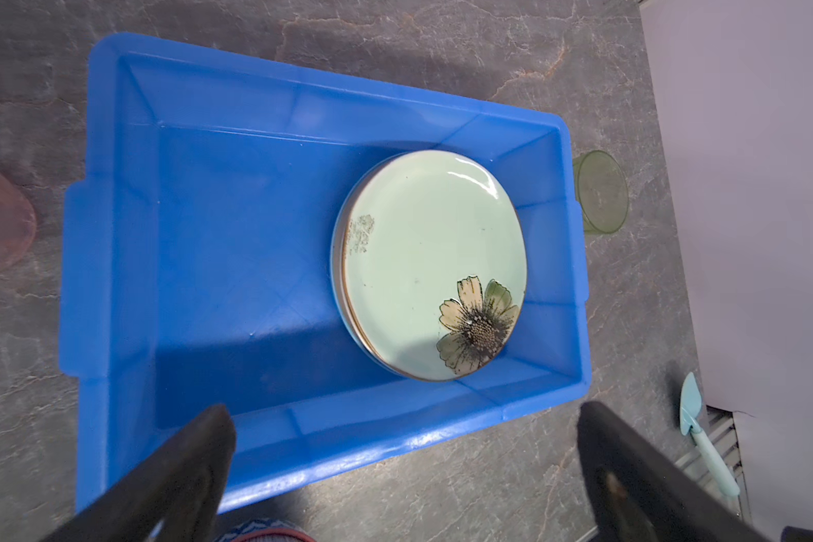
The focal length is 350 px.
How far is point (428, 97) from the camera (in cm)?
26.8
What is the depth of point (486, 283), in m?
0.36
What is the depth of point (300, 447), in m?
0.22
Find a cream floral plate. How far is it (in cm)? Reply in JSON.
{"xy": [427, 253], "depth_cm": 33.2}
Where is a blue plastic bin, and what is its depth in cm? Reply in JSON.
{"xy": [232, 146], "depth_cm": 28.9}
